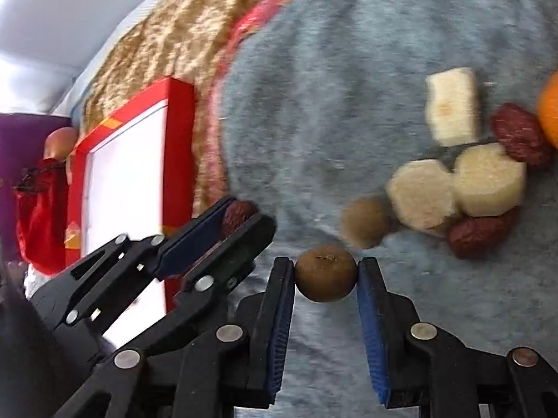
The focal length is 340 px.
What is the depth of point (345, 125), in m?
0.16
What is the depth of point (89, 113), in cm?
38.1
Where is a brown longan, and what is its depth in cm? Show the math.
Pixel: (325, 273)
Endpoints: (326, 245), (326, 302)
Span in pixels = 302 - 245 = 57 px
Actual span ≈ 2.1 cm
Distance from the camera = focal length * actual span / span in pixels = 340 * 2.1 / 57 = 12.5 cm
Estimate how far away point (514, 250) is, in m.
0.12
